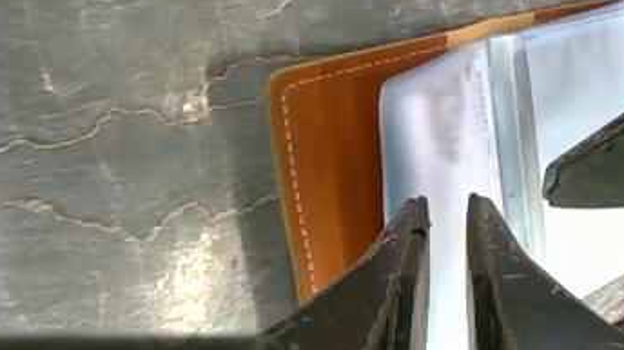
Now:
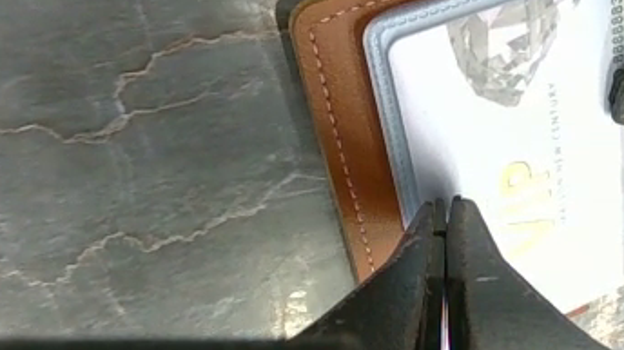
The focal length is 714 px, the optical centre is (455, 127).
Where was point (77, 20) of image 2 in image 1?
[184, 37]
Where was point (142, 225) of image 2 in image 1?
[209, 198]
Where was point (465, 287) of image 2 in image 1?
on the gripper
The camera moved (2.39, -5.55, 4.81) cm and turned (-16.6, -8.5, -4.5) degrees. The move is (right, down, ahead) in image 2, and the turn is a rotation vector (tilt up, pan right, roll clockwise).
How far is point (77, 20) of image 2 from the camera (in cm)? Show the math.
In image 1: (184, 37)
Lens distortion: small
With the camera's turn undone = (184, 37) rotated by (16.6, 8.5, 4.5) degrees = (299, -197)
Parallax in x = 299 − 77 = 222 px
Pixels from centre = 299 − 455 = -156 px
Depth = (focal length × move right − pixels from centre × move ahead) ÷ parallax = (714 × 2.39 − (-156) × 4.81) ÷ 222 = (1706.46 − (-750.36)) ÷ 222 = 2456.82 ÷ 222 = 11.1 cm
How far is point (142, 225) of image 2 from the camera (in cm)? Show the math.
In image 1: (209, 198)
Lens distortion: small
With the camera's turn undone = (209, 198) rotated by (16.6, 8.5, 4.5) degrees = (323, -25)
Parallax in y = -25 − 225 = -250 px
Pixels from centre = -25 − 127 = -152 px
Depth = (focal length × move down − pixels from centre × move ahead) ÷ parallax = (714 × (-5.55) − (-152) × 4.81) ÷ (-250) = (-3962.7 − (-731.12)) ÷ (-250) = -3231.58 ÷ (-250) = 12.9 cm
